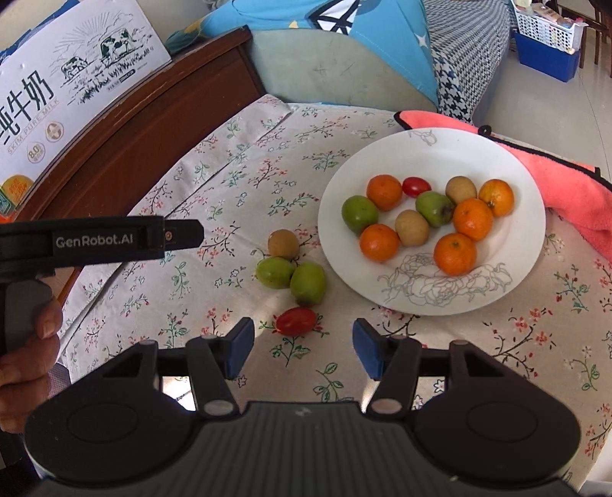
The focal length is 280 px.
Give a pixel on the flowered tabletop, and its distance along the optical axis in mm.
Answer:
(214, 214), 338 mm

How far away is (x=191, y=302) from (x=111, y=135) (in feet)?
0.869

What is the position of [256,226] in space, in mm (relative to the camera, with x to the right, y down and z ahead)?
(-48, -34, 300)

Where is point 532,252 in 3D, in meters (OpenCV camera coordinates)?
(0.170, -0.004, 0.159)

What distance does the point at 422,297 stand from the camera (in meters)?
0.186

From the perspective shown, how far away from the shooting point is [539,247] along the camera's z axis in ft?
0.517

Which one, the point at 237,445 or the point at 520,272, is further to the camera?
the point at 520,272

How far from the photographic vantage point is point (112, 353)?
0.877 feet

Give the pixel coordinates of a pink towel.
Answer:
(573, 191)

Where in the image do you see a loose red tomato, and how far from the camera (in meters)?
(296, 321), 0.203 meters

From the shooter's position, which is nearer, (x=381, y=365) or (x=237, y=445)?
(x=237, y=445)

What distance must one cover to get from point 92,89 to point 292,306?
0.431m

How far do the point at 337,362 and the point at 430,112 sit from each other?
297 mm

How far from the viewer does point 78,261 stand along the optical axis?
0.290 feet

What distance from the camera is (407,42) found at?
0.265 m

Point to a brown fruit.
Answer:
(283, 244)

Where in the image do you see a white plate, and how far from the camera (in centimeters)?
(432, 153), 25.7 centimeters

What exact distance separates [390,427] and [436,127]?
1.042 feet

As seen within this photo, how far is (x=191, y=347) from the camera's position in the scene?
0.084 metres

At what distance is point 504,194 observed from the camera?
0.575 feet

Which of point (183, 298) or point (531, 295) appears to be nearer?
point (531, 295)

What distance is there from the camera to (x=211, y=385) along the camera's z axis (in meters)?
0.064
